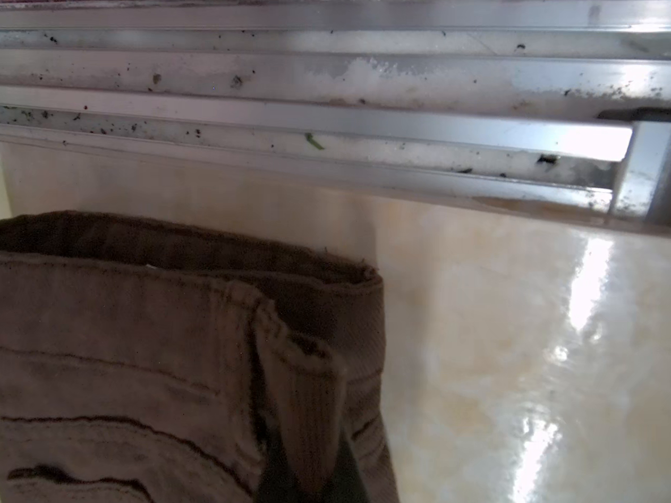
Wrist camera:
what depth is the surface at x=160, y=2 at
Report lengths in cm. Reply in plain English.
About 16.6 centimeters.
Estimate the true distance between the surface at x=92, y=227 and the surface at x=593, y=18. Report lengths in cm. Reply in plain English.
Looks like 20.5 centimeters.
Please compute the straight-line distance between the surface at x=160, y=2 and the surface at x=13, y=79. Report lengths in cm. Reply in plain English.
It's about 11.5 centimeters.
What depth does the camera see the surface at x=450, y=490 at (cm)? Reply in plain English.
13.9 centimeters or so.
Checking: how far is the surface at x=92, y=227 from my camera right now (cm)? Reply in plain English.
I'd say 14.2 centimeters.
